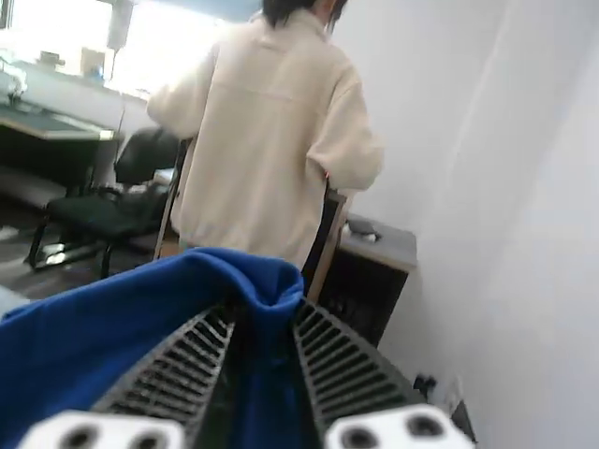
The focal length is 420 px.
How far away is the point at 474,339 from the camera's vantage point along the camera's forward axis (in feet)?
5.390

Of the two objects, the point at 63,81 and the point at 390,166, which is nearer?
the point at 390,166

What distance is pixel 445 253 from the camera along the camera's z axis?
6.480 feet

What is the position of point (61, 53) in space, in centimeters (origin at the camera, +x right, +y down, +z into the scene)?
(-162.3, -115.9, 297.0)

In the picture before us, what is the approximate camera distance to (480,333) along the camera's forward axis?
160.1cm

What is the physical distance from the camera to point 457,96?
6.528 ft

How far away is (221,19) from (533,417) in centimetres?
261.4

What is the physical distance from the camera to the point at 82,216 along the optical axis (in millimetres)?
2083

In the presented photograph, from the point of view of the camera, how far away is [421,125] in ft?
6.748

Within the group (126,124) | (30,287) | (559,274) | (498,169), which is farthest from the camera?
(126,124)

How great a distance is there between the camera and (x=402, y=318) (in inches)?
85.03

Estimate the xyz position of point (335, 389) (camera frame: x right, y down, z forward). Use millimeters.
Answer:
(9, 36, 90)

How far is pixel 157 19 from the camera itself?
2799 millimetres

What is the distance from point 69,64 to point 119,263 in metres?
1.532

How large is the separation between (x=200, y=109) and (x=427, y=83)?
136.7cm

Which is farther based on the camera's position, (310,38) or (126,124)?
(126,124)

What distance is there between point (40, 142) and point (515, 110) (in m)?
2.519

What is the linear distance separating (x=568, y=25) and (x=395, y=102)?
28.95 inches

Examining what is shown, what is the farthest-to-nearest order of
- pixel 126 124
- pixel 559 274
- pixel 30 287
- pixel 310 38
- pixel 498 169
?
pixel 126 124
pixel 30 287
pixel 498 169
pixel 559 274
pixel 310 38

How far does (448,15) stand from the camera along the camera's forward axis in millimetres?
1936

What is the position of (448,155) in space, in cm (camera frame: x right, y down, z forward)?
(73.9, -30.8, 204.3)

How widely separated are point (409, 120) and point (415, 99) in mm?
98
